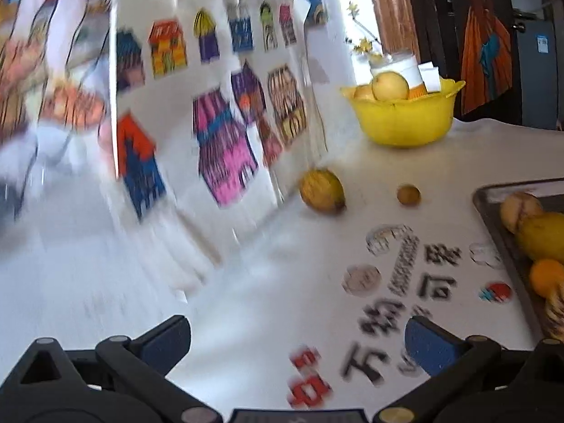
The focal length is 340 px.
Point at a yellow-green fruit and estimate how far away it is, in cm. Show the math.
Position in the image: (322, 190)
Edge pixels: (299, 191), (344, 191)
Apparent span = 344 - 299 = 45 px
Real span ≈ 5.5 cm
Depth = focal length · real span / apparent span = 340 · 5.5 / 45 = 41.6 cm
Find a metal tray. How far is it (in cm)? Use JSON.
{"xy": [517, 240], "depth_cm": 27.1}
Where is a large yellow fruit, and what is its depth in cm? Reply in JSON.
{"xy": [551, 238], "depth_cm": 23.2}
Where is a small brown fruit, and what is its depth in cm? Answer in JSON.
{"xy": [408, 195], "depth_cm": 39.0}
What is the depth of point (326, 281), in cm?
32.1
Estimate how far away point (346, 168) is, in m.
0.52
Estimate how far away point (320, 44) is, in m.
0.49
